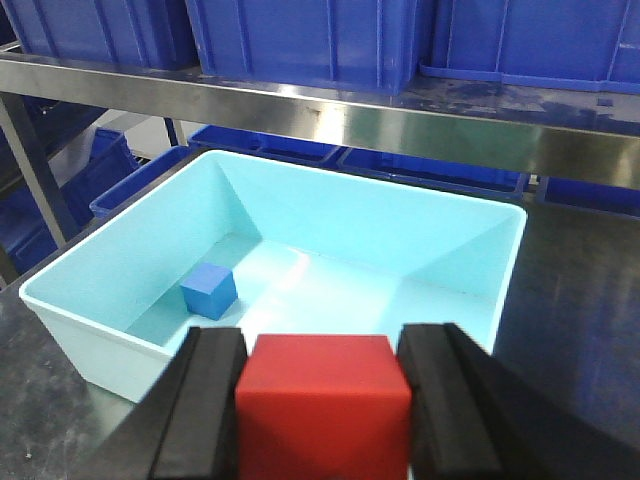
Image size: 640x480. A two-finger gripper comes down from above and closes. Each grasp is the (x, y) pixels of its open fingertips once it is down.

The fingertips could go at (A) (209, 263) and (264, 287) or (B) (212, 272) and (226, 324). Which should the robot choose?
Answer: B

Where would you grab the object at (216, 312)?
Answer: [[175, 292], [234, 318]]

